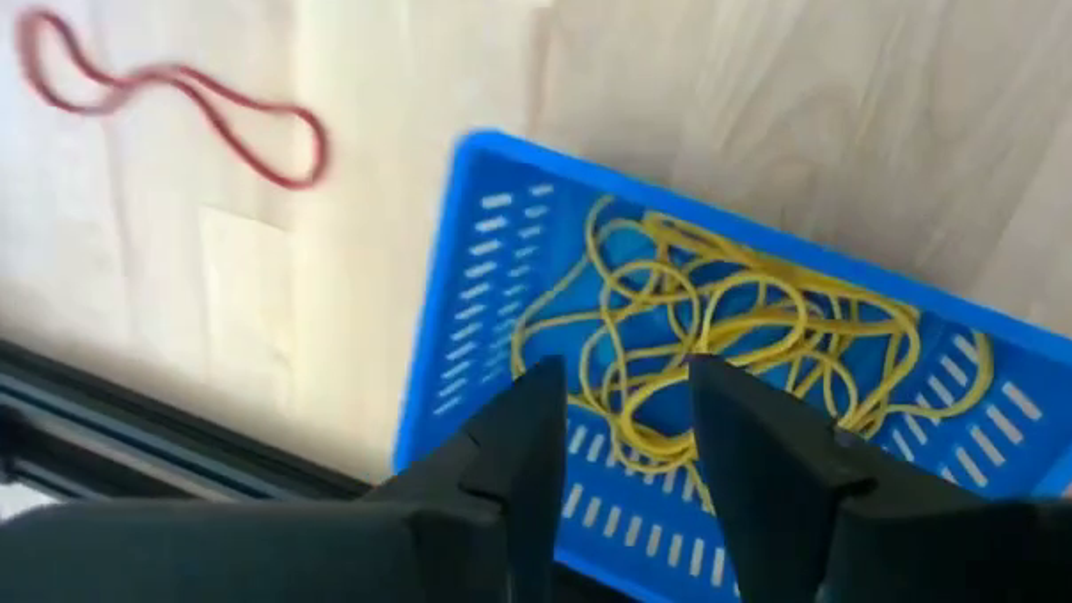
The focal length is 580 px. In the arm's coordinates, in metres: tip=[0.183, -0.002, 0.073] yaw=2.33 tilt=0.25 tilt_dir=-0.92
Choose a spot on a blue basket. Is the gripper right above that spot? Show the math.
Blue basket: at (1012, 451)
Where the gripper would land: (667, 271)
Gap right in the picture: about 0.085 m
Gap up in the picture: about -0.025 m
Picture right, in the arm's axes = (cos(yaw), sin(yaw)) = (cos(2.33), sin(2.33)) = (-0.688, 0.725)
Picture up, in the arm's axes = (-sin(yaw), cos(yaw)) = (-0.725, -0.688)
Move = gap right * picture right + gap up * picture up = 0.085 * (-0.688, 0.725) + (-0.025) * (-0.725, -0.688) = (-0.040, 0.079) m
Target = tip + move = (0.183, -0.002) + (-0.040, 0.079) = (0.143, 0.077) m
Length of the move = sqrt((-0.040)^2 + 0.079^2) = 0.089 m
Lined up (within 0.02 m)? 0.089 >= 0.02, so no
